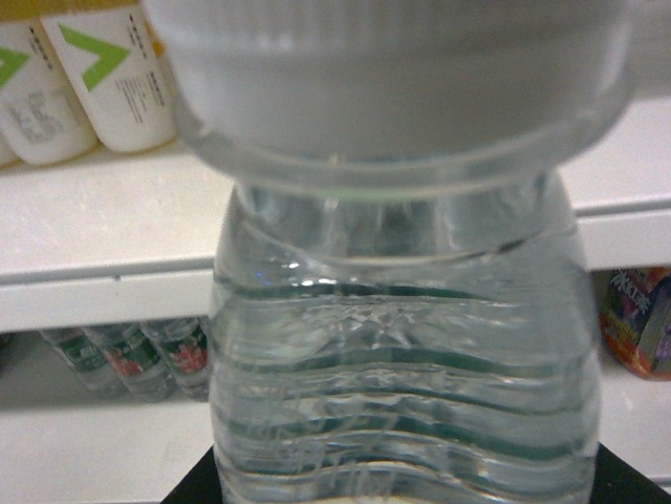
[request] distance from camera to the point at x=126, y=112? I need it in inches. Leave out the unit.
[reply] 12.7
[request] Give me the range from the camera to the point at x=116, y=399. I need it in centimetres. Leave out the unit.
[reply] 51.8
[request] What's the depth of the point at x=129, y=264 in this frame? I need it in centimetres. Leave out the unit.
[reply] 22.4
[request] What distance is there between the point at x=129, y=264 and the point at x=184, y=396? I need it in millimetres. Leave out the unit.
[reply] 335
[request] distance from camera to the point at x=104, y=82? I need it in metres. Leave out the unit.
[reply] 0.306
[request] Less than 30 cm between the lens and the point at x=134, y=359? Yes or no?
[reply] no
